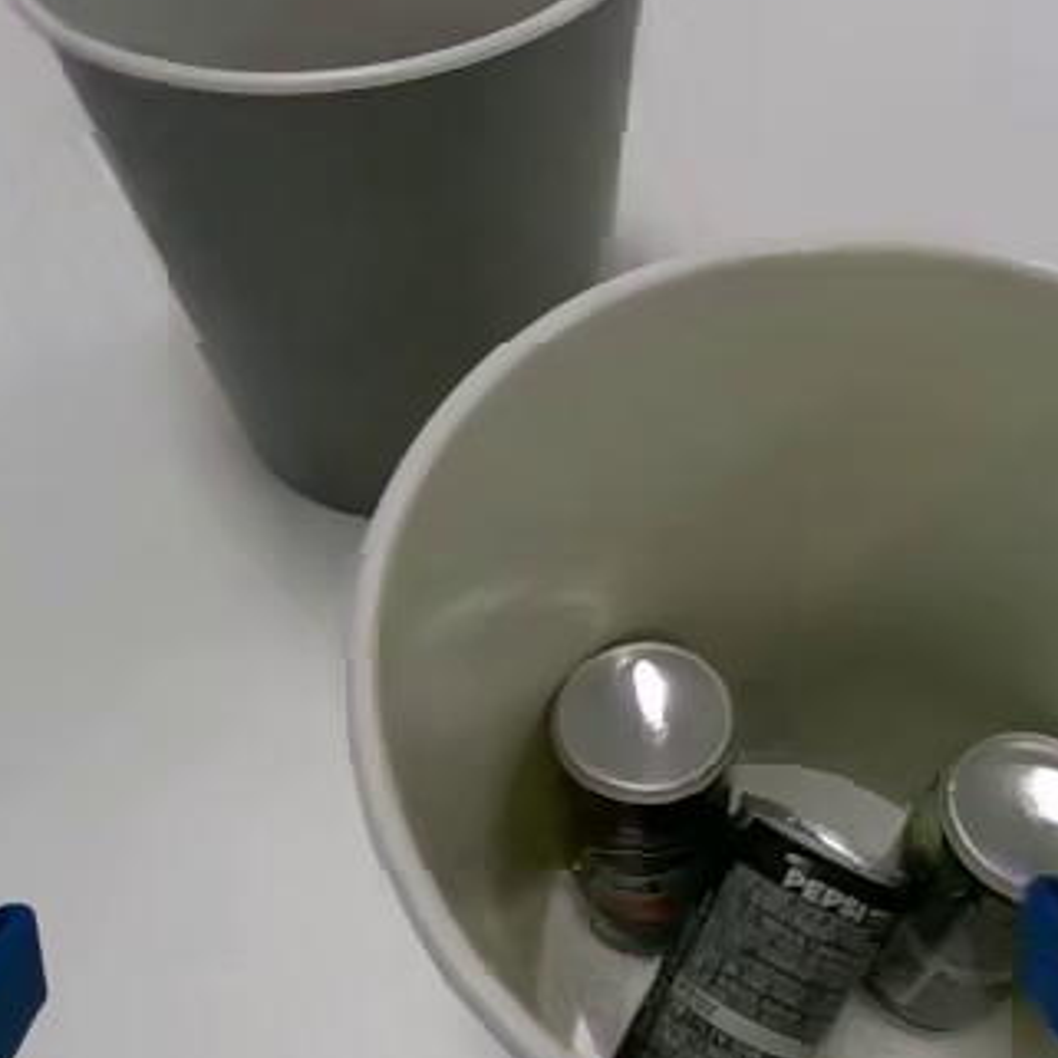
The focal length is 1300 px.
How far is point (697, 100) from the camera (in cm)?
67.8
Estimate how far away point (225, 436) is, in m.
0.574
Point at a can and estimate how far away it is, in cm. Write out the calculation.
Position in the image: (644, 756)
Edges: (571, 797), (726, 797)
Span in the image = 726 - 571 = 155 px
Actual span ≈ 4.2 cm
Depth = focal length · actual span / span in the image = 1300 · 4.2 / 155 = 35.2 cm
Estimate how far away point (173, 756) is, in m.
0.487
